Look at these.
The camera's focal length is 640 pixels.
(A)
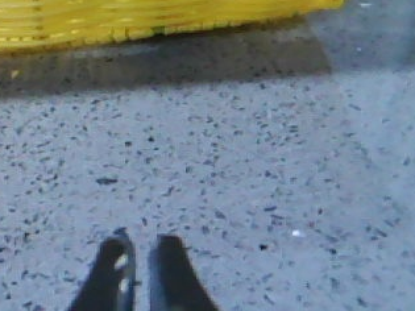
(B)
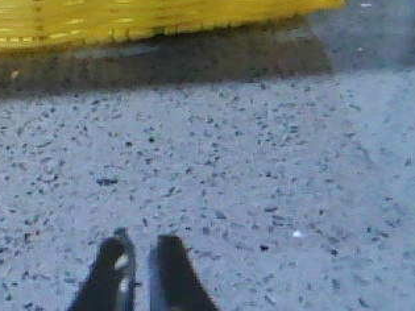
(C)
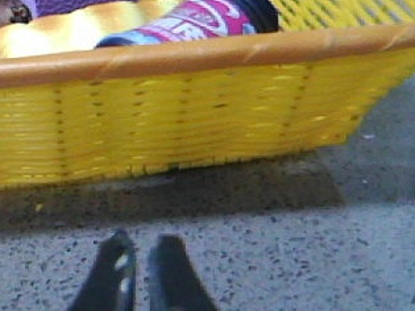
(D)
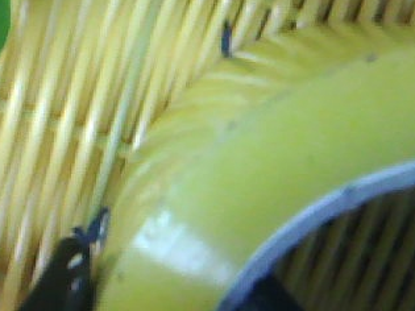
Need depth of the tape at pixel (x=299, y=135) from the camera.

8.5 cm

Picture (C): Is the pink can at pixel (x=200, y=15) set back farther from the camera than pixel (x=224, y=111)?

yes

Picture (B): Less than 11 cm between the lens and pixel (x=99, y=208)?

no

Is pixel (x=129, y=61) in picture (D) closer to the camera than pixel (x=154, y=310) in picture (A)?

no

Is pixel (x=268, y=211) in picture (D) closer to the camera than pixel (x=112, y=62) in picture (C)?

yes

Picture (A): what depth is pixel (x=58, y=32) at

22.2 cm

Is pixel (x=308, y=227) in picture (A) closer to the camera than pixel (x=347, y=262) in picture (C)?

yes

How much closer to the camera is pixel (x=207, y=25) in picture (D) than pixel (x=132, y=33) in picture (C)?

11.2 cm

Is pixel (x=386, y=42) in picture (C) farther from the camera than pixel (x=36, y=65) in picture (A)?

no

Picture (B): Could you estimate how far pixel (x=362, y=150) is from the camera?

20.5 cm

